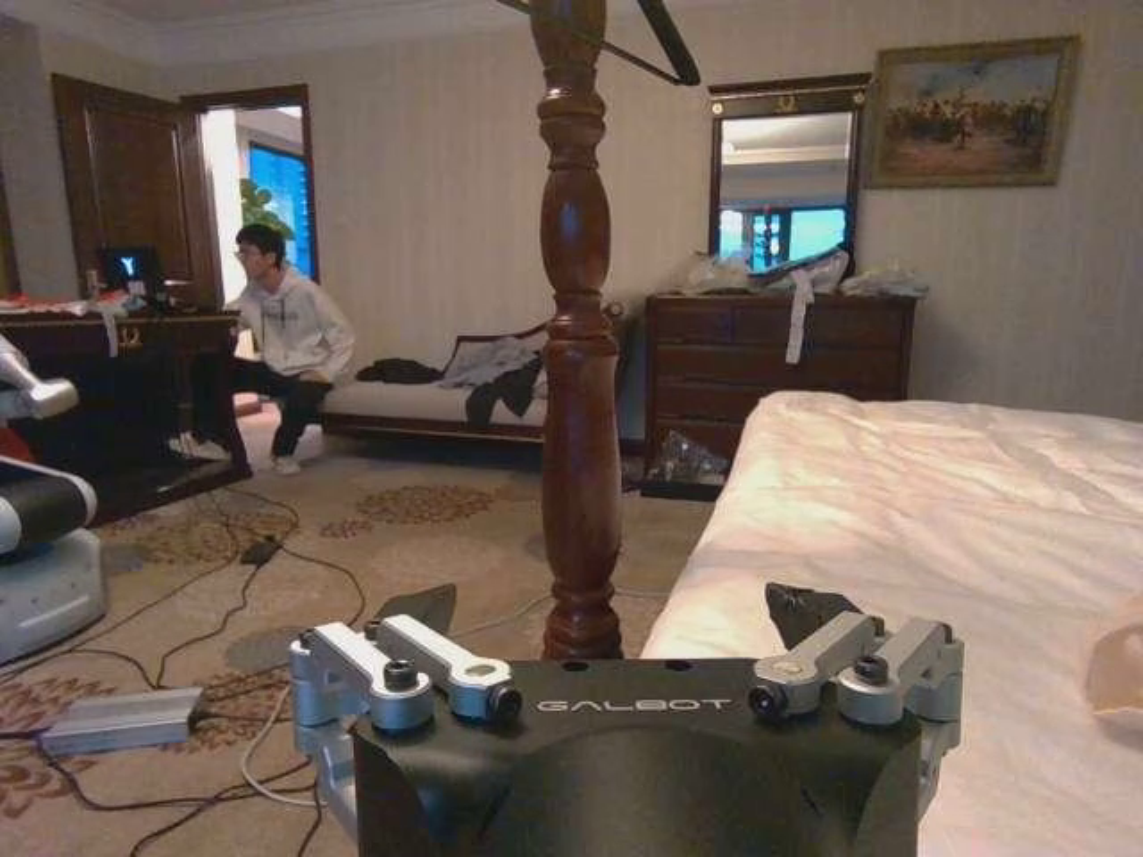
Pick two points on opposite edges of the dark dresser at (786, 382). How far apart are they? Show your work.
True span ≈ 115.2 cm
Endpoints: (647, 382), (906, 382)
Span in the image = 906 − 647 = 259 px
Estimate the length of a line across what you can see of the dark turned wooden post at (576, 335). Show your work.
True span ≈ 7.4 cm
Endpoints: (550, 336), (612, 335)
Span in the image = √((612 − 550)² + (336 − 335)²) = 62 px
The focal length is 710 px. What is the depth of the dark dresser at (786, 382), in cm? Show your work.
Depth = focal length × true span ÷ span in the image = 710 × 115.2 ÷ 259 = 315.8 cm
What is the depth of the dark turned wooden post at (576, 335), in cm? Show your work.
Depth = focal length × true span ÷ span in the image = 710 × 7.4 ÷ 62 = 84.7 cm
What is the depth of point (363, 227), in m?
4.233
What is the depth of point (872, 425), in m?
1.480
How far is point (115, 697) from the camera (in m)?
1.496
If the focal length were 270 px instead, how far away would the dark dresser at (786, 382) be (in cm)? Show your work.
Depth = focal length × true span ÷ span in the image = 270 × 115.2 ÷ 259 = 120.1 cm
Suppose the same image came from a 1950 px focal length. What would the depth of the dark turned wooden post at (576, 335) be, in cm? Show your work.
Depth = focal length × true span ÷ span in the image = 1950 × 7.4 ÷ 62 = 232.7 cm
